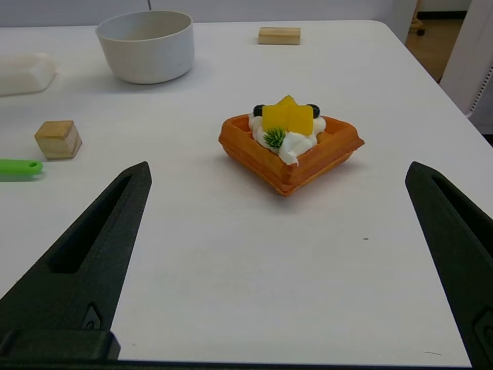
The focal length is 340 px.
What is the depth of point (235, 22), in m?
0.693
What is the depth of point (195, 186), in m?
0.338
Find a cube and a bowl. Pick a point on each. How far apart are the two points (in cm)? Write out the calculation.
Cube: pixel (58, 139), depth ≈ 35.0 cm
Bowl: pixel (145, 47), depth ≈ 43.6 cm
Offset in the image plane ≈ 14.9 cm
Depth offset = 43.6 − 35.0 = 8.6 cm
Total distance = √(offset in the image plane² + depth offset²) = √(14.9² + 8.6²) = 17.2 cm
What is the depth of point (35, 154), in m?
0.379
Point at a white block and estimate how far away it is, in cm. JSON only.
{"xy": [9, 74], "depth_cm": 45.5}
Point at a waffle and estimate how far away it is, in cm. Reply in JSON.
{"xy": [289, 143], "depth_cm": 29.9}
